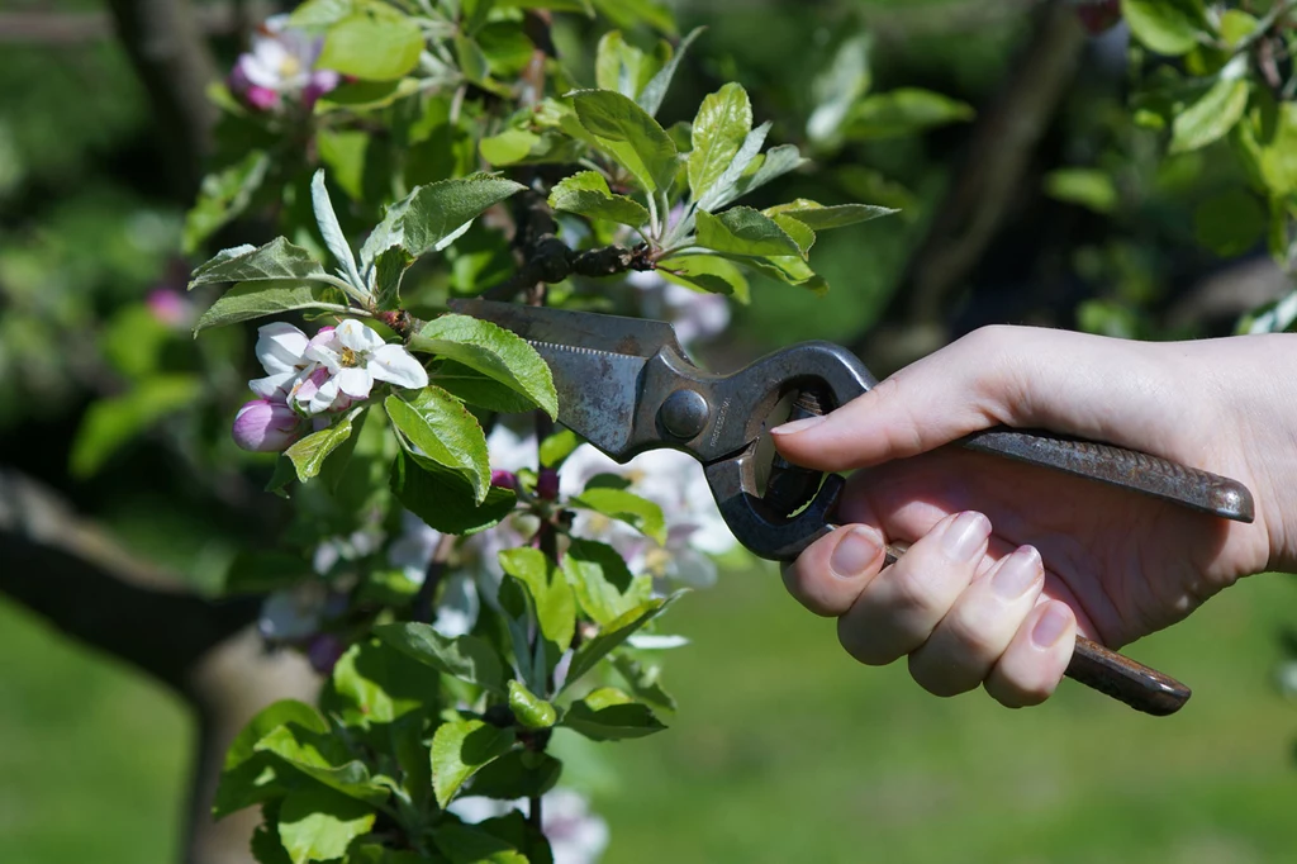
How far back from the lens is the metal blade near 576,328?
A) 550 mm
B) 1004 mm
A

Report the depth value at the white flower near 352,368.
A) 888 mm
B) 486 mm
B

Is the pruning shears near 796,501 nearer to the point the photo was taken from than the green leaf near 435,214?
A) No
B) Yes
A

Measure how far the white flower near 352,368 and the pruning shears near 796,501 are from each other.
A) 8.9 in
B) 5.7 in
B

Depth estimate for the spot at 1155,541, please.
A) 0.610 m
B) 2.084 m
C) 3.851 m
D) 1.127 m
A

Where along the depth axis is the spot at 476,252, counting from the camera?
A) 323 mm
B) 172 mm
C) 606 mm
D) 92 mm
C

